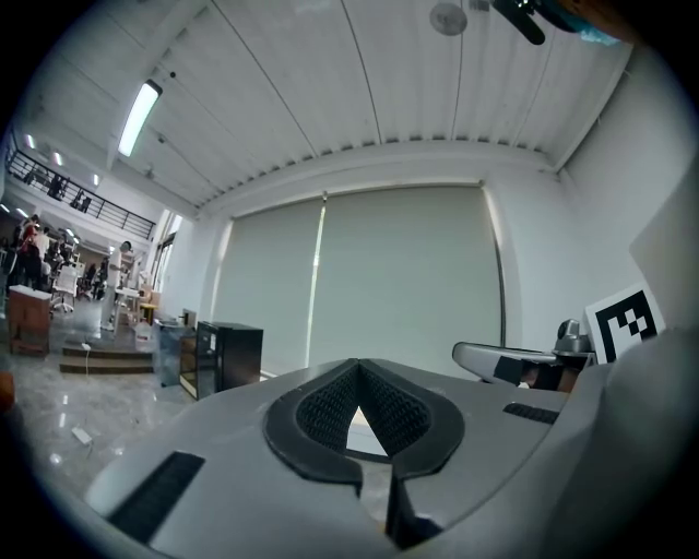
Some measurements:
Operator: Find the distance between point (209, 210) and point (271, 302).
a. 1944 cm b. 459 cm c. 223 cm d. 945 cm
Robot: c. 223 cm
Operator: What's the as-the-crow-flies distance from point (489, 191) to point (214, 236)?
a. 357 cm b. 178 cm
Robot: a. 357 cm
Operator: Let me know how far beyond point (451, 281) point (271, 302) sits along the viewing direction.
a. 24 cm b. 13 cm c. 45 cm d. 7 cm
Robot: c. 45 cm
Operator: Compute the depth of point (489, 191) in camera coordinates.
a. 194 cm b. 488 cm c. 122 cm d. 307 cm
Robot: c. 122 cm
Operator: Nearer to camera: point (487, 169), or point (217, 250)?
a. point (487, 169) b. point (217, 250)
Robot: a. point (487, 169)
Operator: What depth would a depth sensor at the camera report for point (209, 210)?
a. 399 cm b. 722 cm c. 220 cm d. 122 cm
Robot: c. 220 cm
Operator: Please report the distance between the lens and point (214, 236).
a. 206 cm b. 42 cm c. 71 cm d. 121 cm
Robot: a. 206 cm
